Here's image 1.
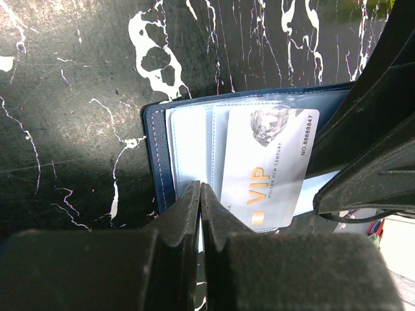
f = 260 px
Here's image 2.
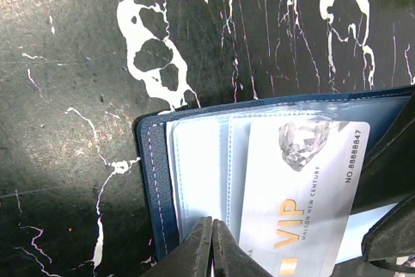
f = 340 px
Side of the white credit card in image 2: right.
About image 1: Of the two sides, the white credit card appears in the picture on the right.
